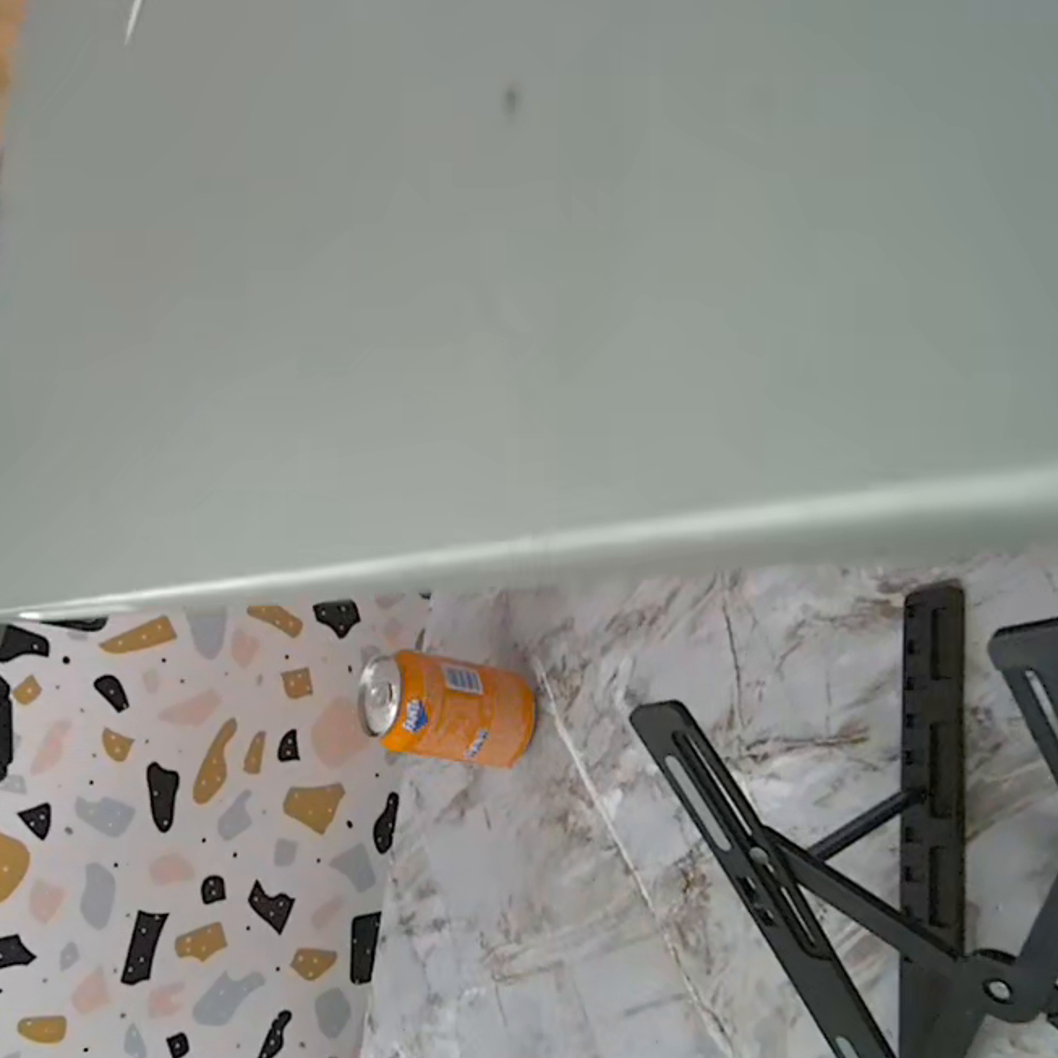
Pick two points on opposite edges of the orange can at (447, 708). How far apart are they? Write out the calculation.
True size ≈ 12.5 cm
Edges: (358, 694), (535, 722)
Size in the image = √((535 - 358)² + (722 - 694)²) = 179 px
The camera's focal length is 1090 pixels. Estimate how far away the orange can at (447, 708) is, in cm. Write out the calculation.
Distance = focal length × true size / size in the image = 1090 × 12.5 / 179 = 76.1 cm
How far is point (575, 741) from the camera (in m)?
0.73
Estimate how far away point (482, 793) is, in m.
0.81
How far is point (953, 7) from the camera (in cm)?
4.2
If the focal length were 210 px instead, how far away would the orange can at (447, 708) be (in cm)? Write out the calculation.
Distance = focal length × true size / size in the image = 210 × 12.5 / 179 = 14.7 cm
